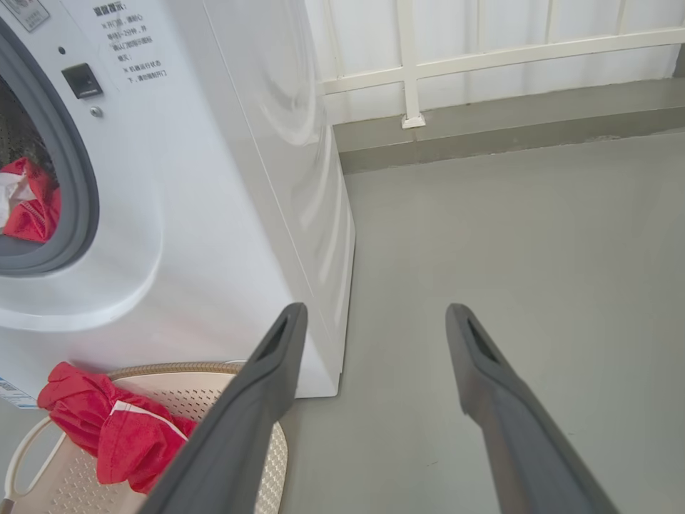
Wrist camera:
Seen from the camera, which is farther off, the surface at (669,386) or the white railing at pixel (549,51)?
The white railing at pixel (549,51)

